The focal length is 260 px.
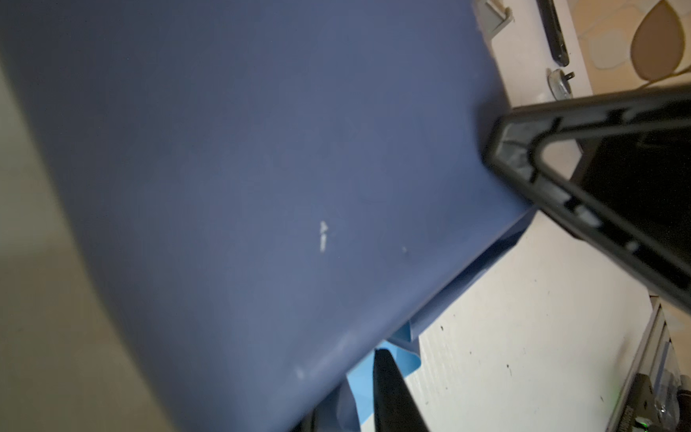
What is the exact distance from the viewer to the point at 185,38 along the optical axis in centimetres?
4.1

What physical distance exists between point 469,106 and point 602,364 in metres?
0.387

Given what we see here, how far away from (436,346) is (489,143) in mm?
133

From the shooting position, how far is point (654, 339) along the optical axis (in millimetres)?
414

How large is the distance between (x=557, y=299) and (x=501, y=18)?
0.249 m

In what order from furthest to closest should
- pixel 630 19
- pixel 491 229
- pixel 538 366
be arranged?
pixel 630 19, pixel 538 366, pixel 491 229

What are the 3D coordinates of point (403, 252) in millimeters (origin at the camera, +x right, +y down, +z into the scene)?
(13, 8, 59)

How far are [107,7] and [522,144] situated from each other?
0.325 ft

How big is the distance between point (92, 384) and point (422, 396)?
0.154m

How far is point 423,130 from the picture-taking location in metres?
0.066

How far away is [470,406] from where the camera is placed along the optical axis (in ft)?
0.581

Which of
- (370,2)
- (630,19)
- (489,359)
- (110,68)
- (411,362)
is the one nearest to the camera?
(110,68)

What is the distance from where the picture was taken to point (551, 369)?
24.0 centimetres

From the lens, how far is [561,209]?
0.081 meters

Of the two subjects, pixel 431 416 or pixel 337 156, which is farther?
pixel 431 416

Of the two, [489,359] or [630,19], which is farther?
[630,19]

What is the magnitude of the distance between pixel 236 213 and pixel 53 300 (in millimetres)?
90

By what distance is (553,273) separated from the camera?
0.269m

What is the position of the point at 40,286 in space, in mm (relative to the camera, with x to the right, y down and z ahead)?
(-96, 21, 84)

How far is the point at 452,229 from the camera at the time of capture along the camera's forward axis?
0.228ft

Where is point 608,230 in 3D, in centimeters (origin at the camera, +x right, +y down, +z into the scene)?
(8.1, 0.4, 8.0)

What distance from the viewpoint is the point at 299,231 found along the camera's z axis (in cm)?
4.7

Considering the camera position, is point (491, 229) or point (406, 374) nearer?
point (491, 229)
